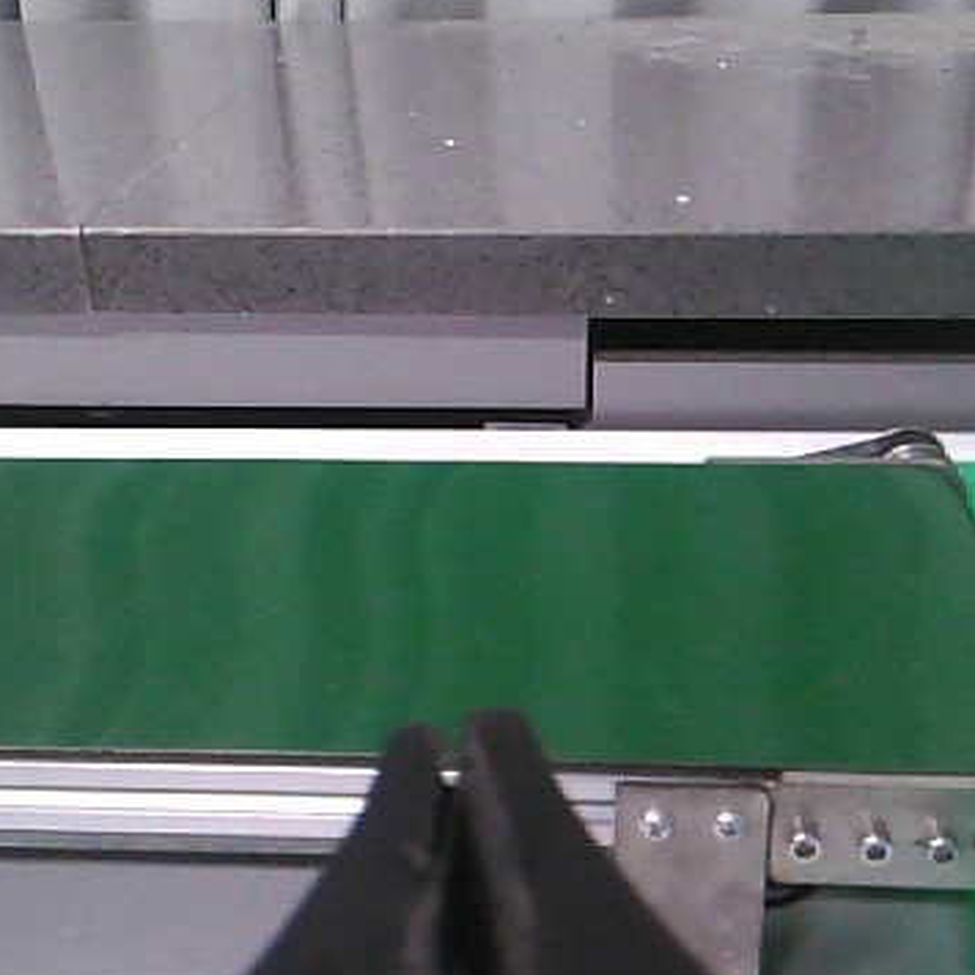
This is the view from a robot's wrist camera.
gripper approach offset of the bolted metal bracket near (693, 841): 150mm
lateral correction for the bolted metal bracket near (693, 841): Right
